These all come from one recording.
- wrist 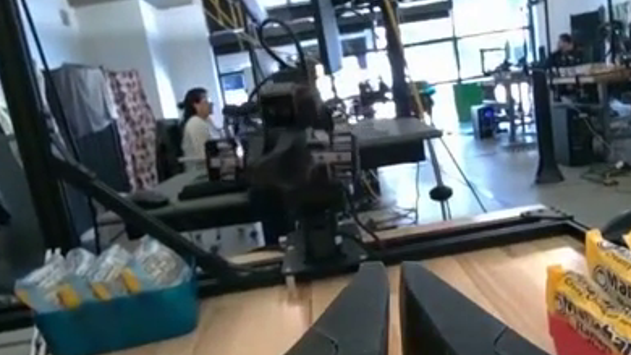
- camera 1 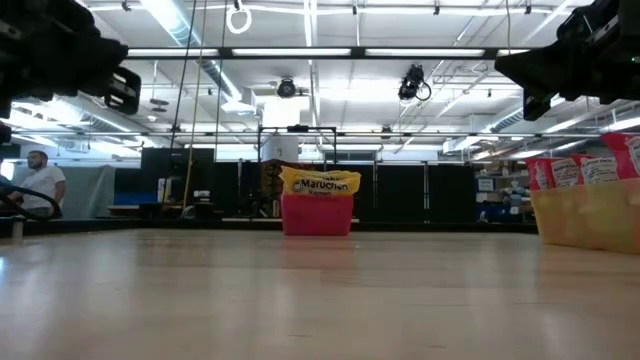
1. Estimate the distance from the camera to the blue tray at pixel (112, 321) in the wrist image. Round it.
2 ft
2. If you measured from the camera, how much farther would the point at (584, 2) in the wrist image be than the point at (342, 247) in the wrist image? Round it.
15 ft
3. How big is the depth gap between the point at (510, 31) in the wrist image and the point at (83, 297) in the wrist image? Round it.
16 ft
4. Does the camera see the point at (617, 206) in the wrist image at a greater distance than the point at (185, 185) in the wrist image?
yes
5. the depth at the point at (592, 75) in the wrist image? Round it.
15 ft
